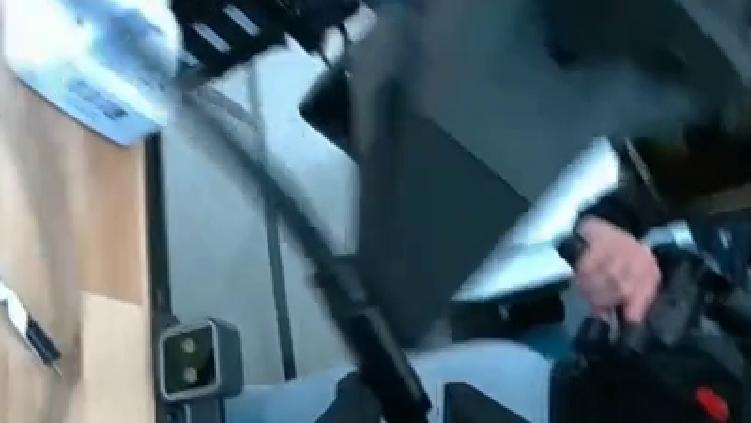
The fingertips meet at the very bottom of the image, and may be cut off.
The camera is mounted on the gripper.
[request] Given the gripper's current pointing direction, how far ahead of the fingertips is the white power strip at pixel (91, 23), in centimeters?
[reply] The white power strip at pixel (91, 23) is 29.0 centimeters ahead.
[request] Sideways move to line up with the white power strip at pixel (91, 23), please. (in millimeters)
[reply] 164 millimeters left, more or less.
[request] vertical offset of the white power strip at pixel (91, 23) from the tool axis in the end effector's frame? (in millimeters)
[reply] The up/down offset of the white power strip at pixel (91, 23) from the tool axis, in the gripper frame, is 87 millimeters up.
